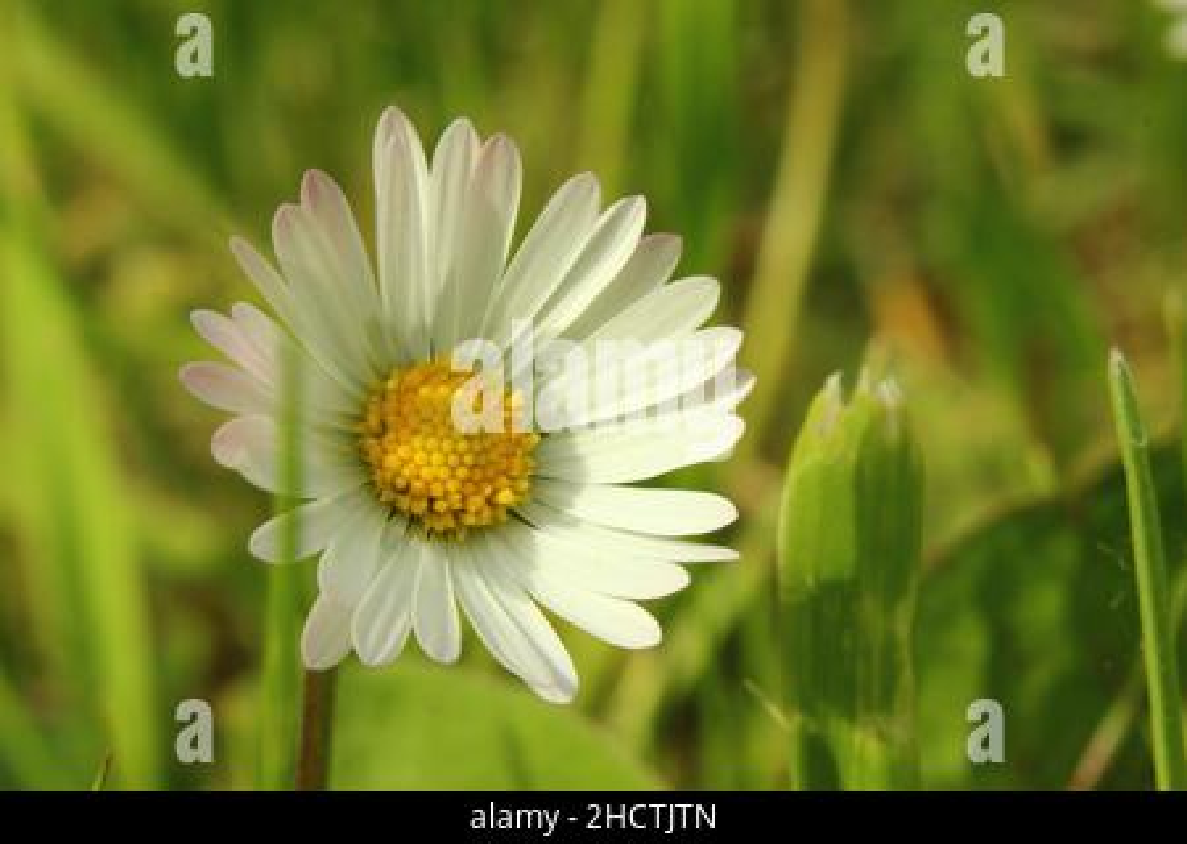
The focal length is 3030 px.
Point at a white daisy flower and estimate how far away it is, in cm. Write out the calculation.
Location: (410, 383)
Opposite edges: (315, 172), (631, 647)
Apparent size = √((631 − 315)² + (647 − 172)²) = 571 px
Actual size ≈ 2.3 cm
Distance from the camera = focal length × actual size / apparent size = 3030 × 2.3 / 571 = 12.2 cm
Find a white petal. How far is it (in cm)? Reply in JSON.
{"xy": [402, 233], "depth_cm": 12.2}
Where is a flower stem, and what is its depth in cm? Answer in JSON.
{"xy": [315, 729], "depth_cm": 12.5}
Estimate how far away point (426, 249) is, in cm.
12.3
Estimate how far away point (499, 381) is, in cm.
12.7
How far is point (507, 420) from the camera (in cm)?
12.7
